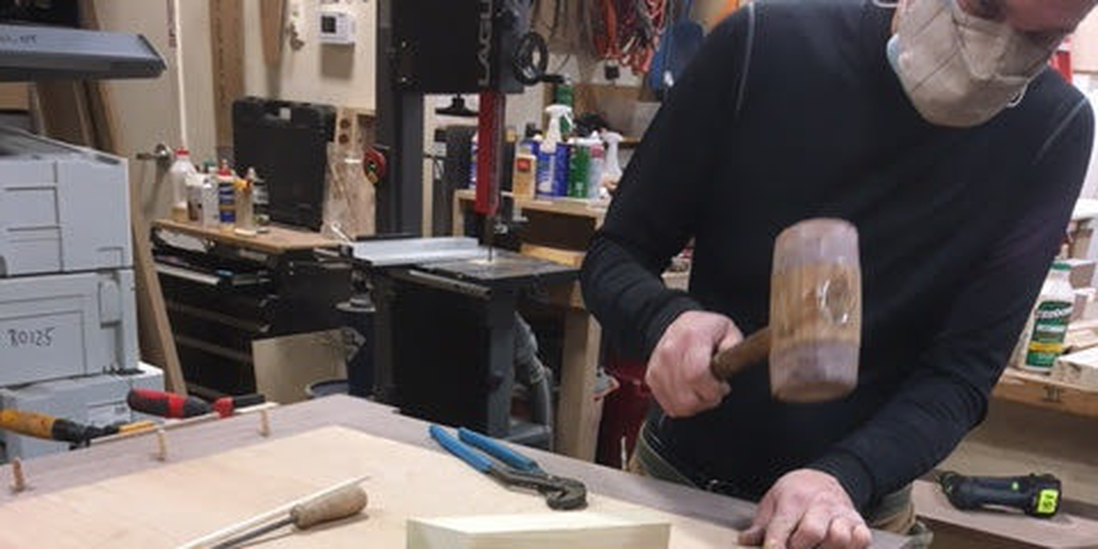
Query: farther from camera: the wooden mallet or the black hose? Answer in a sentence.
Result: The black hose, it's more distant.
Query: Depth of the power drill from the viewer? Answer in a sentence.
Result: I'd estimate 2.16 meters.
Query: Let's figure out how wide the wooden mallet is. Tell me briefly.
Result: 0.08 meters
